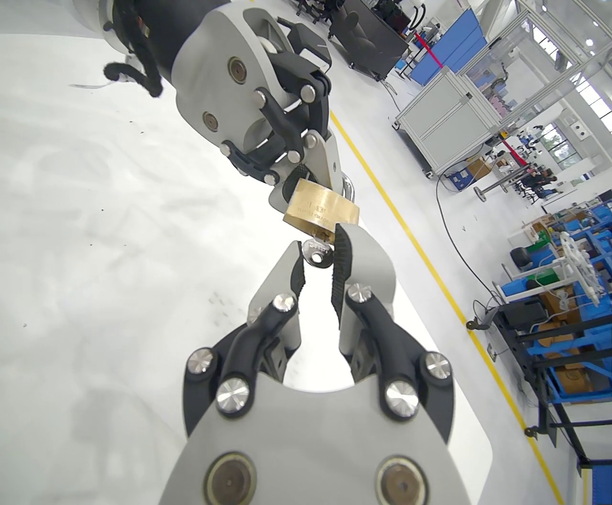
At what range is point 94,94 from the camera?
0.30 meters

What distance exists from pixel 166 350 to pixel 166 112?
357mm

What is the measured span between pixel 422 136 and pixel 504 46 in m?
1.15

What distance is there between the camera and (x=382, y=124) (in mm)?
3000

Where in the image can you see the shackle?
(352, 192)

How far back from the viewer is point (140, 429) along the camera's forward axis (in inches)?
7.29

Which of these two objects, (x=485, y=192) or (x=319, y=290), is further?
(x=485, y=192)

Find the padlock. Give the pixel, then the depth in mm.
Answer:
[322, 208], 140 mm

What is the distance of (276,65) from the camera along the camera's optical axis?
0.11m

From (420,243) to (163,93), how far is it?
2147 millimetres

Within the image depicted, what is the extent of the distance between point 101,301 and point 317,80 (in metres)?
0.27

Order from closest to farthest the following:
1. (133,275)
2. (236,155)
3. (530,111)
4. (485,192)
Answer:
(236,155) → (133,275) → (530,111) → (485,192)

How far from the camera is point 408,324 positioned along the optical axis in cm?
42.3

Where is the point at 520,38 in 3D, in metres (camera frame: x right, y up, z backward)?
(2.055, 2.043, -2.016)

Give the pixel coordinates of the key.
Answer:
(317, 253)

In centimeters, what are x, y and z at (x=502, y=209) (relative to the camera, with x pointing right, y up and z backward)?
(384.8, 70.0, -452.4)

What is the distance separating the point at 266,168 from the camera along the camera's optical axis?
148mm

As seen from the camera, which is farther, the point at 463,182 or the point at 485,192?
the point at 485,192

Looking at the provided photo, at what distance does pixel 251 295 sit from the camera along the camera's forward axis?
0.29 metres

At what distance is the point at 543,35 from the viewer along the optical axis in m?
1.91
